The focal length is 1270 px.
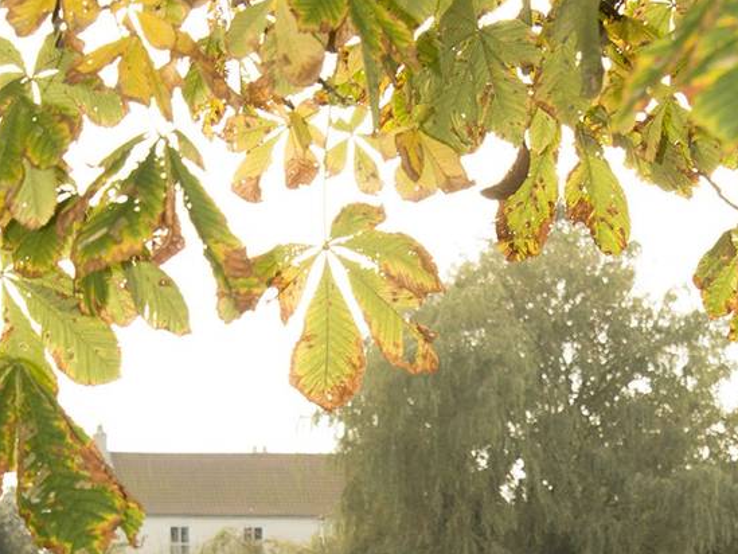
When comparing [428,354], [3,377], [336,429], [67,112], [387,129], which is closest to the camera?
[3,377]

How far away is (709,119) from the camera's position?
1.27ft

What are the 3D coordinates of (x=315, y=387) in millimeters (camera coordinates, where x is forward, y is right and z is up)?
(1424, -60, -124)

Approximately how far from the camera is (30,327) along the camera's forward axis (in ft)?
5.16

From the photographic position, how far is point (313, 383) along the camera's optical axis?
142 centimetres

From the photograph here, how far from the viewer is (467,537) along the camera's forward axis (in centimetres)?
1651

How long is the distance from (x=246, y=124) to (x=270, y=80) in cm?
41

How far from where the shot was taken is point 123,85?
1.35 meters

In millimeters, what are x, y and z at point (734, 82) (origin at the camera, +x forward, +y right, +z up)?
(385, 113, 60)

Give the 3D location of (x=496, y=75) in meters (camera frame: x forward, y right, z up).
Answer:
(1.60, 0.16, 0.26)

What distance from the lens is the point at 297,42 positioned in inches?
54.9

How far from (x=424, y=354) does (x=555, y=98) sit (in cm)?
38

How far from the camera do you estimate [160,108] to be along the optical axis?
51.3 inches

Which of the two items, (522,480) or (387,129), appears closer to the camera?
(387,129)

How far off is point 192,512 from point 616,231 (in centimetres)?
3841

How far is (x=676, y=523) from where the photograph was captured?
54.9ft

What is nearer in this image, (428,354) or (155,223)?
(155,223)

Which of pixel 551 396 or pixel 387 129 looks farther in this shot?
pixel 551 396

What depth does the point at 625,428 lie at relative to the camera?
18307mm

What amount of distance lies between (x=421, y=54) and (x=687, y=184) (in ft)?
2.36

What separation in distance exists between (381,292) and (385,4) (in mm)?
333

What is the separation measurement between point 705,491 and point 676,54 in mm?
16927

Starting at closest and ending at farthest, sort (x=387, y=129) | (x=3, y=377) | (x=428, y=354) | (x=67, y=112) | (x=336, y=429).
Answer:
1. (x=3, y=377)
2. (x=67, y=112)
3. (x=428, y=354)
4. (x=387, y=129)
5. (x=336, y=429)
